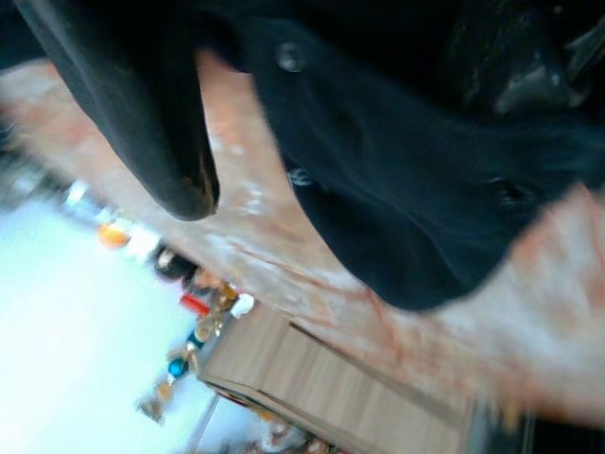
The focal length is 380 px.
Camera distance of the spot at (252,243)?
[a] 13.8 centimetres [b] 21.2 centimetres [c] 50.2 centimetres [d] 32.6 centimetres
c
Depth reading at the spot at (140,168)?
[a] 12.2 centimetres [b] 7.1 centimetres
b
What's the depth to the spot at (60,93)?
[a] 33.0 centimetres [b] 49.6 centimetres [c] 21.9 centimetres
a
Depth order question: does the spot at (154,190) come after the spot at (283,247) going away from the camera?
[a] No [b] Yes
a
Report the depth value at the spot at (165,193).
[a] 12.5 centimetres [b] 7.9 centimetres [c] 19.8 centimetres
b
